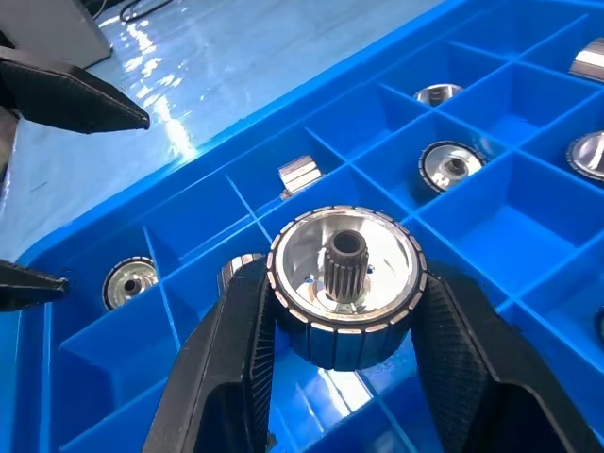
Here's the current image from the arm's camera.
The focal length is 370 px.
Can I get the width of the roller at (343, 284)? Close to 3.2 cm.
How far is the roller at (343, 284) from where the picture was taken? The camera is 7.6 cm from the roller at (343, 284).
